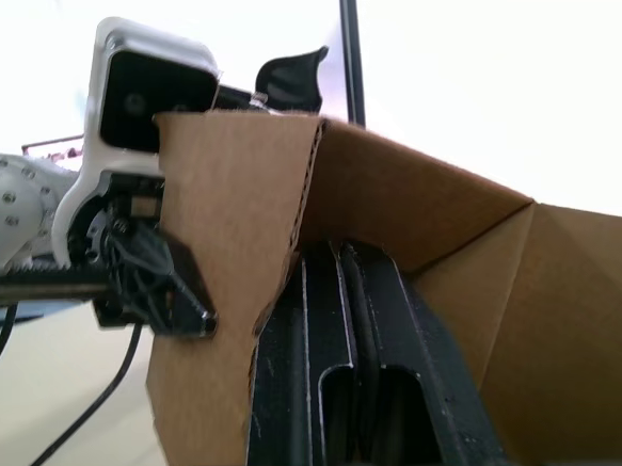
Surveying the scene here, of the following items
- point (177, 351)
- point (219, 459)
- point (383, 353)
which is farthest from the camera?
point (177, 351)

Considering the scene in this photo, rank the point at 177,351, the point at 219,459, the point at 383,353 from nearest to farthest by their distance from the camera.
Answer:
the point at 383,353 → the point at 219,459 → the point at 177,351

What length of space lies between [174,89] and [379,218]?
107 millimetres

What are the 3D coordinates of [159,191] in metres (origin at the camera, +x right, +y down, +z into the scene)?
(-0.058, -0.016, 0.158)

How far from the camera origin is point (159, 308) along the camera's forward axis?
106 mm

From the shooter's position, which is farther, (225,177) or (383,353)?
(225,177)

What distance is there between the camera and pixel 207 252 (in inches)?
4.05

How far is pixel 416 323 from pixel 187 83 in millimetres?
136

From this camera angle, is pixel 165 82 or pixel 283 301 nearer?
pixel 283 301

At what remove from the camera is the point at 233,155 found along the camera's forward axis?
9.2 cm

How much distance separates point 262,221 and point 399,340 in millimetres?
32

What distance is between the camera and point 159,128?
0.164 m

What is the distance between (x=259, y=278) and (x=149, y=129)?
0.116 metres

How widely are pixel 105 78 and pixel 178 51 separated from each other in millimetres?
29

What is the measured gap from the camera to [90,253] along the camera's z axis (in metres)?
0.166

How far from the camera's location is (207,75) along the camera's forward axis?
162 millimetres

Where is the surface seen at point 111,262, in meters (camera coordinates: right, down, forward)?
(-0.071, 0.011, 0.146)

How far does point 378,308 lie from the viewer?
66 mm

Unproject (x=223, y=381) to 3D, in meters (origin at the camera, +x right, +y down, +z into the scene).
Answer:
(-0.019, 0.031, 0.087)

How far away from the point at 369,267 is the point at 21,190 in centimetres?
20.7

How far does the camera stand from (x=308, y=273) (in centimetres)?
7.7

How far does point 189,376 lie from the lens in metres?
0.105

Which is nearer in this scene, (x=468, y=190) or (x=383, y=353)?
(x=383, y=353)
